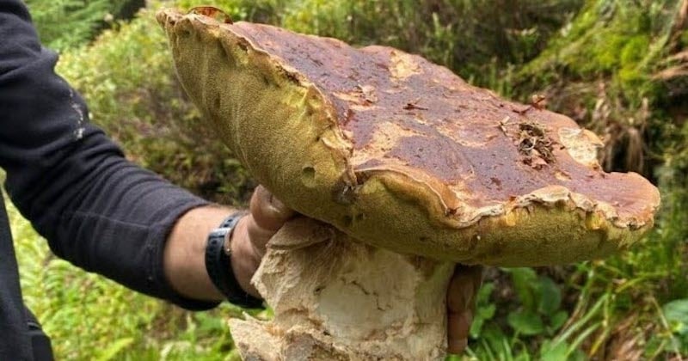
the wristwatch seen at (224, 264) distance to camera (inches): 38.6
